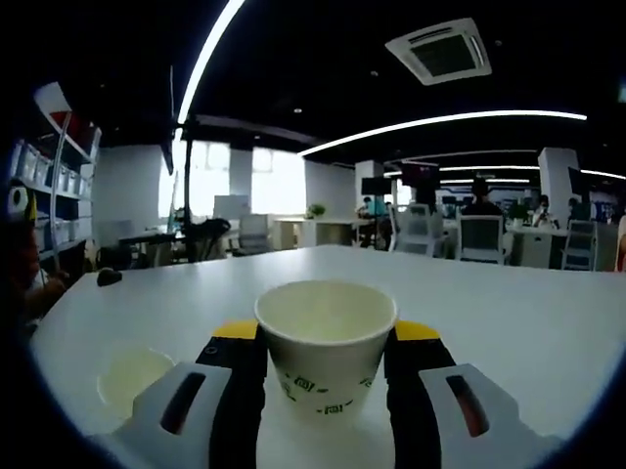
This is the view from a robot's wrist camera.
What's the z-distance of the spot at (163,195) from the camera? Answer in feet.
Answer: 11.9
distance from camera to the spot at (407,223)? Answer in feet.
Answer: 6.1
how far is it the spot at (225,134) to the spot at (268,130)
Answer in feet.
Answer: 3.9
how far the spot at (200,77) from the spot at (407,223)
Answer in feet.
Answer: 9.3
